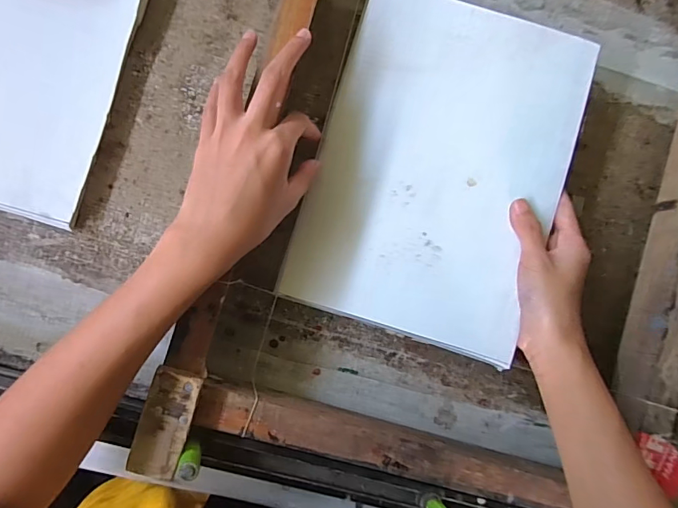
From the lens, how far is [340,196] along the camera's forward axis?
36.5 cm

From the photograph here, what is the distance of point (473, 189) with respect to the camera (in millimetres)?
380

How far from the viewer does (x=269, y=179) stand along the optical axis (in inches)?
11.41

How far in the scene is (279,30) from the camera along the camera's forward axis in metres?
0.322

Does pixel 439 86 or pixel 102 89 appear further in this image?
pixel 439 86

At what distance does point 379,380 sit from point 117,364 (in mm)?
215

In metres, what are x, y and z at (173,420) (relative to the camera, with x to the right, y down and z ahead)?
(-0.108, 0.109, 0.282)

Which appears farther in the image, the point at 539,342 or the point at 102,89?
the point at 539,342

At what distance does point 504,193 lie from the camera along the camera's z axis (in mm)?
379

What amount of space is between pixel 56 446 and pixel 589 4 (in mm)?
552

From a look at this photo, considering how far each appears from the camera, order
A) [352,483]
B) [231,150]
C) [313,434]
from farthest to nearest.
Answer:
1. [352,483]
2. [313,434]
3. [231,150]

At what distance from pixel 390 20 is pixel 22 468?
398mm

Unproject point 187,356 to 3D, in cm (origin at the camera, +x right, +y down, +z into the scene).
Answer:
(-10.5, 7.1, 30.0)

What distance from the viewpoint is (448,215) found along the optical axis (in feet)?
1.235

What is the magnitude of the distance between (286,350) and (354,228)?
114 millimetres

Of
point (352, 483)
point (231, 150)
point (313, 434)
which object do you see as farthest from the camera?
point (352, 483)

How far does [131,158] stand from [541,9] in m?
0.385

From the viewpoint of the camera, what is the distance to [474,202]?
1.244 feet

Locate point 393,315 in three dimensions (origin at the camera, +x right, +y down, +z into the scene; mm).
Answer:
(42, 50, 369)

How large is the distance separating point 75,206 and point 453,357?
331 mm

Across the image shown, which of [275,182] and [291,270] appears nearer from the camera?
[275,182]

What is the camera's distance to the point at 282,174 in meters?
0.299

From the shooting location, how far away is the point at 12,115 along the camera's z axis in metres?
0.311
